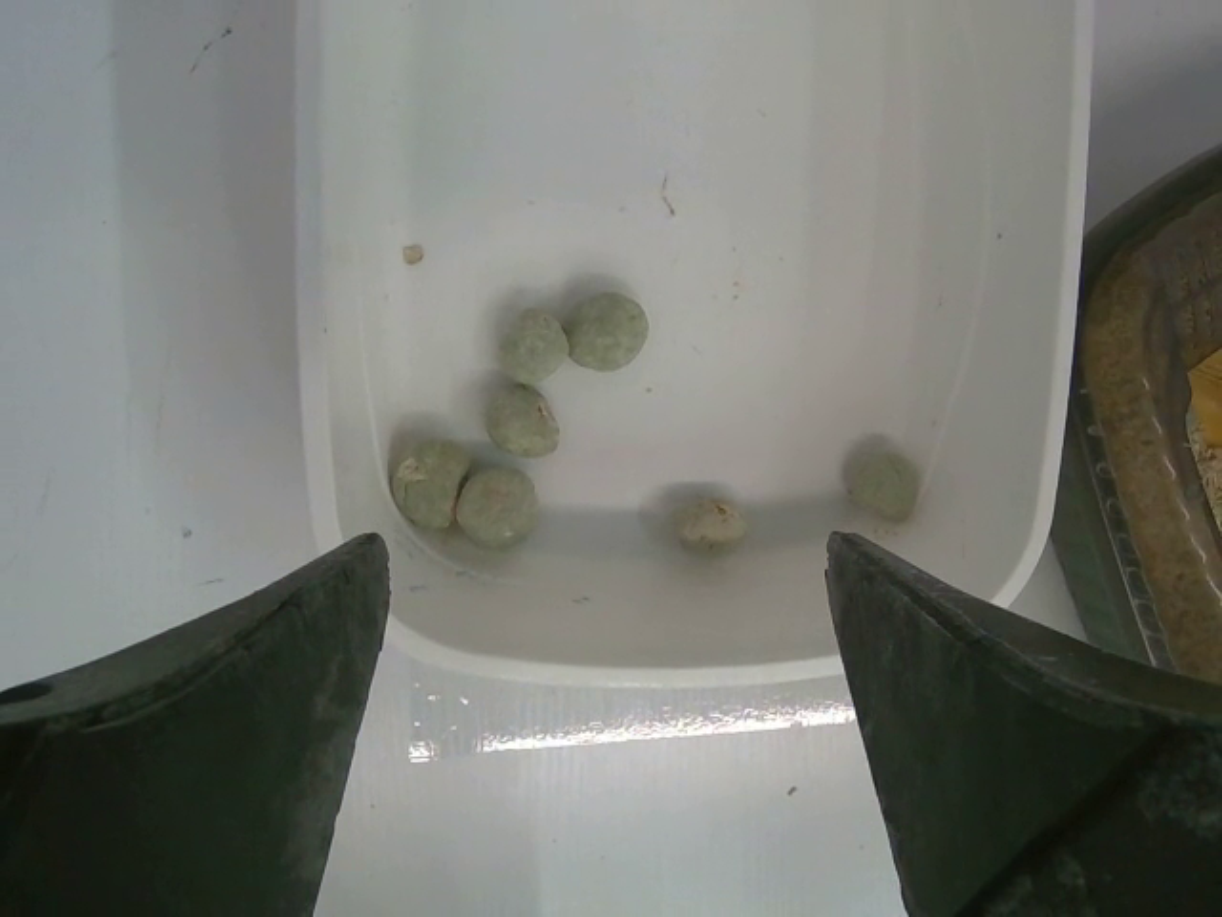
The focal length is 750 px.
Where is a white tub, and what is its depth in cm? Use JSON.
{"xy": [829, 190], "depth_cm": 33.9}
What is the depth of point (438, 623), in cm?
25.4
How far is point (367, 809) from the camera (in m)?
0.319
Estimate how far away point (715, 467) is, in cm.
33.7
